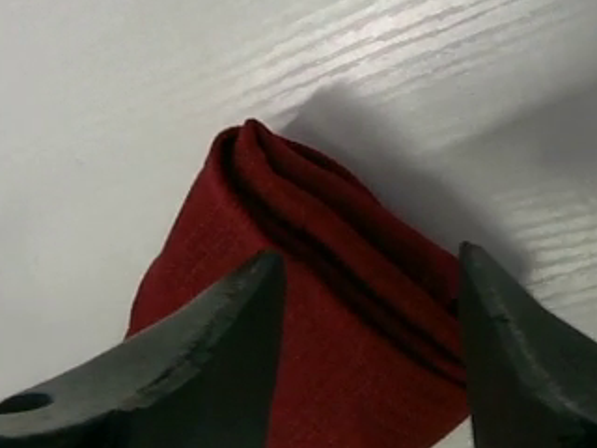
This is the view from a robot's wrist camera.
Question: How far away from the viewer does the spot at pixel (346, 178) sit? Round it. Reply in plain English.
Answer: The spot at pixel (346, 178) sits about 18 cm away.

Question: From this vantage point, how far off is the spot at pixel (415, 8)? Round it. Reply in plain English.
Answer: I'd estimate 16 cm.

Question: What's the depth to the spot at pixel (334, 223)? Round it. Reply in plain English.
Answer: Somewhere near 17 cm.

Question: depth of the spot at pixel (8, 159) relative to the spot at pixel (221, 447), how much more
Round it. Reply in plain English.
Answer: Something like 16 cm.

